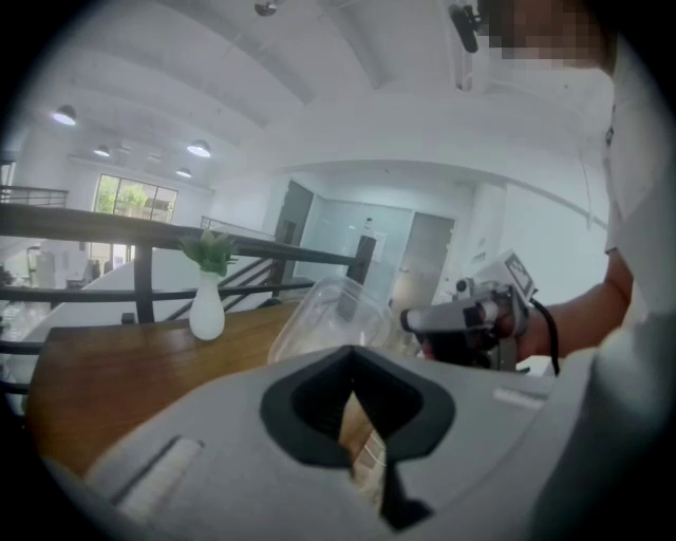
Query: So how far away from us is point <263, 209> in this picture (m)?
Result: 3.243 metres
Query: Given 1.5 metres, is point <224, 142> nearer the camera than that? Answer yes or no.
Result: no
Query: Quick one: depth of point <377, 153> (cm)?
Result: 170.8 centimetres
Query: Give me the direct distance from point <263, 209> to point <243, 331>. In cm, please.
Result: 348.5 centimetres
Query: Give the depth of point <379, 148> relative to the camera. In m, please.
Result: 1.701 metres
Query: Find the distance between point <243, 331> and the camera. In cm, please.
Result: 47.8 centimetres
